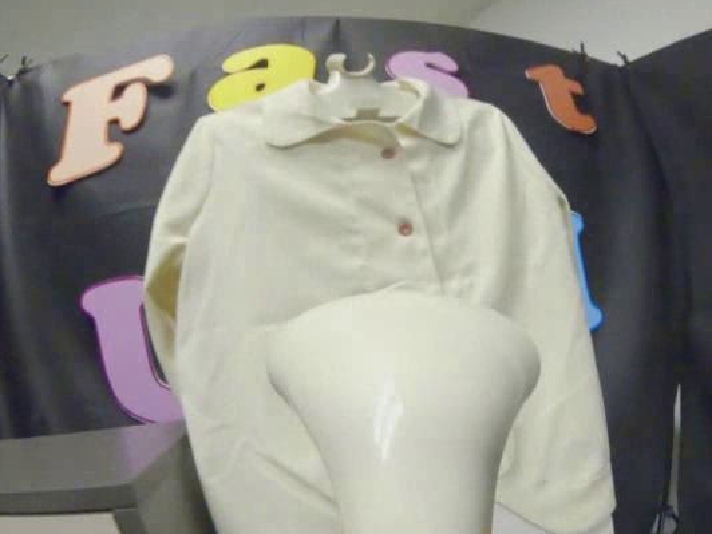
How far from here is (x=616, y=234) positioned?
904 mm

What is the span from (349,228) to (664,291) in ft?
2.818

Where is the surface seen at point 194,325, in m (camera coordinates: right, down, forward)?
(-0.139, 0.051, 0.357)

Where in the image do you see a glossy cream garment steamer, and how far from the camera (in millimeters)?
(406, 422), 105 millimeters

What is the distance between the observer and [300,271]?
15.25 inches

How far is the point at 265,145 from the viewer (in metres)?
0.436

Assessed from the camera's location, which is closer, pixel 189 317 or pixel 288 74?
pixel 189 317

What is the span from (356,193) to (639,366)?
78.5cm

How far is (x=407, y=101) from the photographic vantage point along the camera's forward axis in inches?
19.93

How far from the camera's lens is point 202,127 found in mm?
457

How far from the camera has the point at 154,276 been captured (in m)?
0.365

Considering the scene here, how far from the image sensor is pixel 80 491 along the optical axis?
17.4 centimetres

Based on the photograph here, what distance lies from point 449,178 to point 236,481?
15.24 inches

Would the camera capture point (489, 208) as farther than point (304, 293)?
Yes

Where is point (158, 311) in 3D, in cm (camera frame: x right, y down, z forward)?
(-17.8, 3.6, 36.6)

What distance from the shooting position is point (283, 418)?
13.00 inches

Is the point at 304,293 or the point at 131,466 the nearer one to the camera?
the point at 131,466

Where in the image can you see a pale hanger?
[358, 95]

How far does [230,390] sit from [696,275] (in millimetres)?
1057
